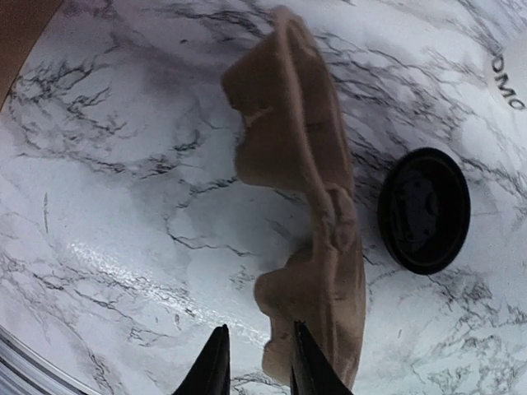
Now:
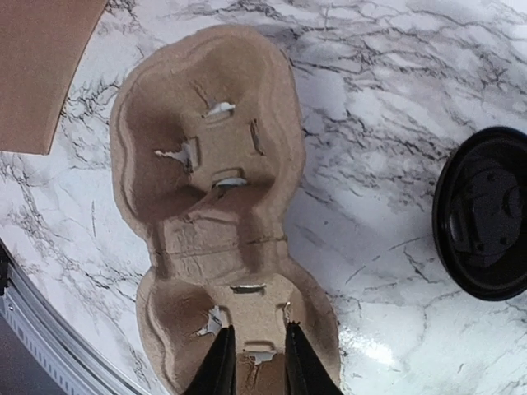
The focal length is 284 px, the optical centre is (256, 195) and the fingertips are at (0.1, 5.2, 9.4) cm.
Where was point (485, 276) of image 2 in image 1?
[417, 256]
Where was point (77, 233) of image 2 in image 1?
[24, 229]
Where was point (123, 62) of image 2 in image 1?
[92, 47]
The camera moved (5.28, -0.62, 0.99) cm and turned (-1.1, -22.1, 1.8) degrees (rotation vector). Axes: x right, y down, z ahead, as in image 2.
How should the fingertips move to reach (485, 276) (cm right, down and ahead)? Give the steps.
Match in image 1: (417, 256)
Lens distortion: too large to triangulate
Depth ~ 11.5 cm
Right of the camera ~ 12.4 cm
Down from the camera ~ 4.4 cm
Offset = (right, down, depth) - fingertips = (12.4, 4.4, 11.5) - (0.1, 5.2, 9.4) = (12.3, -0.8, 2.1) cm
Would the fingertips close on that exact spot? no
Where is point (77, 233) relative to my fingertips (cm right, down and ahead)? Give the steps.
Match in image 1: (24, 229)
Lens distortion: too large to triangulate
Depth ~ 21.0 cm
Right of the camera ~ -15.4 cm
Down from the camera ~ 3.3 cm
Offset = (right, down, depth) - fingertips = (-15.4, 3.3, 21.0) - (0.1, 5.2, 9.4) = (-15.5, -1.9, 11.6) cm
Would the fingertips close on that exact spot? no
